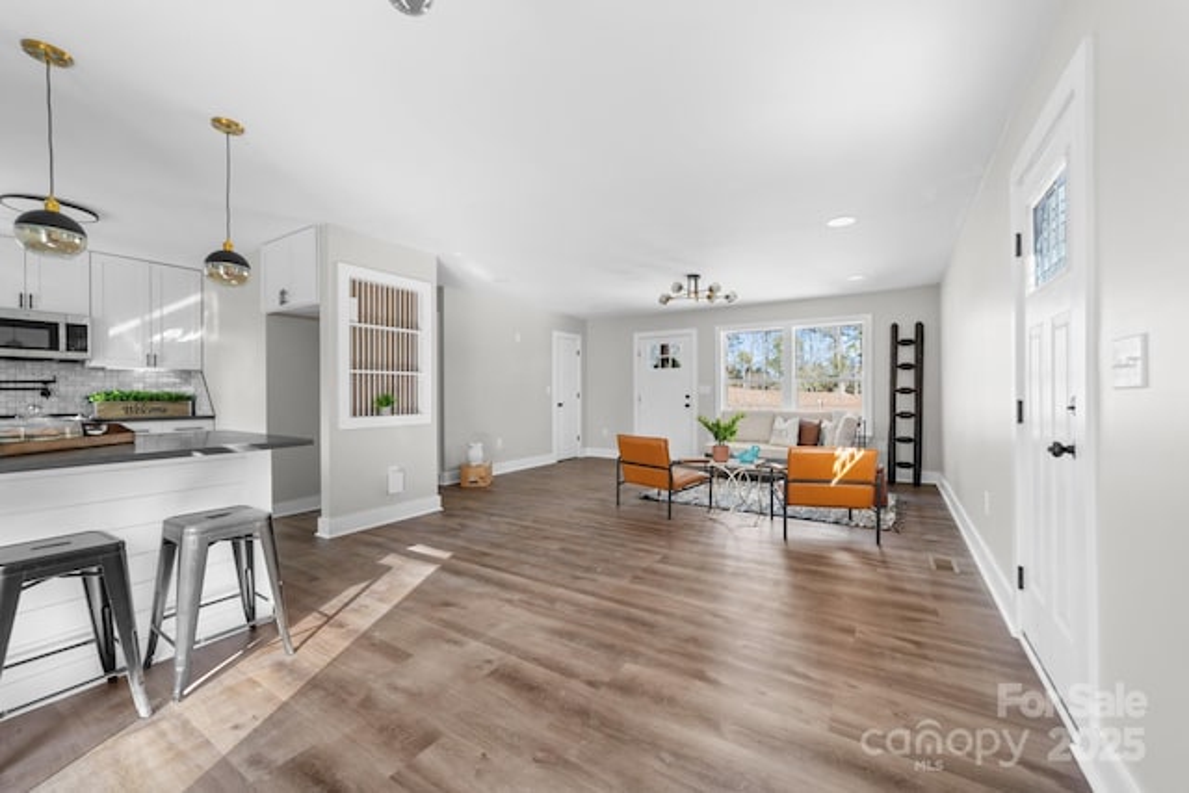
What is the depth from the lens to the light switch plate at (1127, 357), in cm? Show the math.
Opposite edges: (1130, 334), (1130, 389)
Actual span parallel to the image plane ≈ 13.8 cm
Span in the image = 389 - 334 = 55 px
Focal length ≈ 490 px
Depth = focal length × actual span / span in the image = 490 × 13.8 / 55 = 122.9 cm
